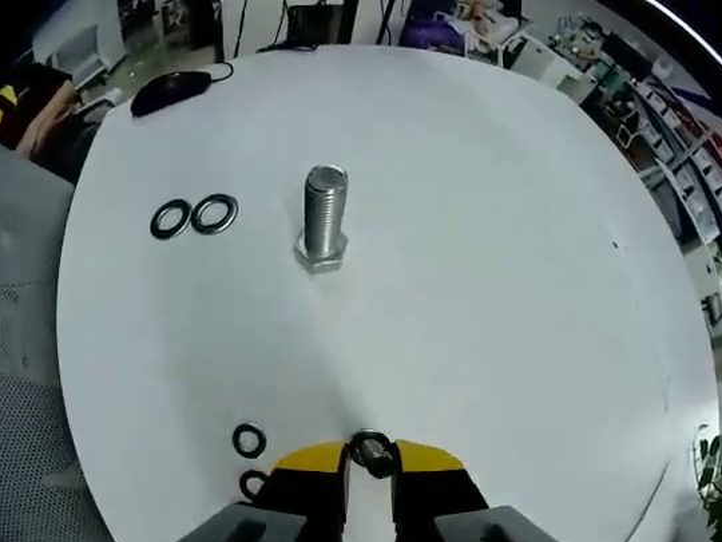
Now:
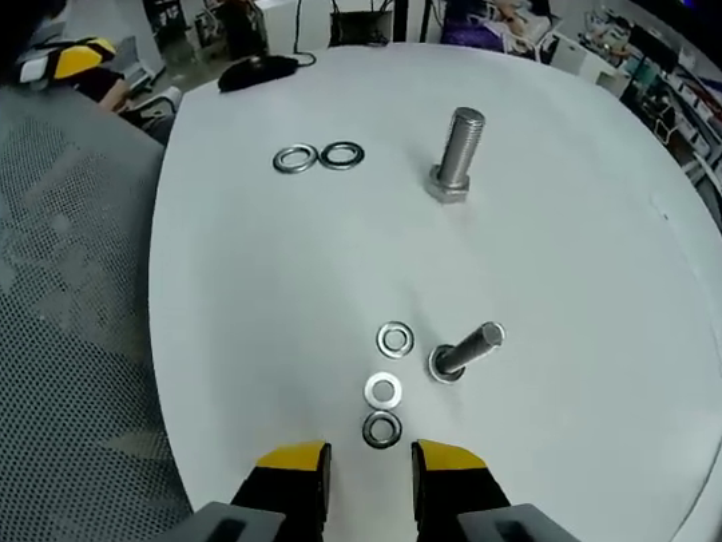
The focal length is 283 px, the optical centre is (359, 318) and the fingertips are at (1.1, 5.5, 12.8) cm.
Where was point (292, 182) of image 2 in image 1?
[163, 251]
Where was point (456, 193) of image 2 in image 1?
[327, 263]
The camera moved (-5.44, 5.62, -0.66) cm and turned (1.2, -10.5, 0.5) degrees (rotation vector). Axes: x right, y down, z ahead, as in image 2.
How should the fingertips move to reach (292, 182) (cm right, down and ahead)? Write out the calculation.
In image 1: (163, 251)
Lens distortion: significant, but it mostly cancels in the depth
Corrected for the turn = (163, 251) rotated by (-1.2, 10.5, -0.5) degrees = (232, 265)
Shift in y = 265 - 182 = 83 px
Pixels from centre = 265 - 318 = -53 px
Depth = (focal length * move down - pixels from centre * move ahead) / shift = (283 * 5.62 - (-53) * (-0.66)) / 83 = (1590.46 - 34.98) / 83 = 1555.48 / 83 = 18.7 cm
Right of the camera ≈ -5.0 cm
Down from the camera ≈ -10.0 cm
Offset = (right, down, depth) - fingertips = (-5.0, -10.0, 18.7) - (1.1, 5.5, 12.8) = (-6.1, -15.5, 5.9) cm
Between the fingers? no
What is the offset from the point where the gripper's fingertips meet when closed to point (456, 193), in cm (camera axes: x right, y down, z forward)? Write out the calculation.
In image 1: (327, 263)
Lens distortion: too large to triangulate
Depth ≈ 16.9 cm
Right of the camera ≈ 6.5 cm
Down from the camera ≈ -8.4 cm
Offset = (right, down, depth) - fingertips = (6.5, -8.4, 16.9) - (1.1, 5.5, 12.8) = (5.4, -13.9, 4.1) cm
Between the fingers? no
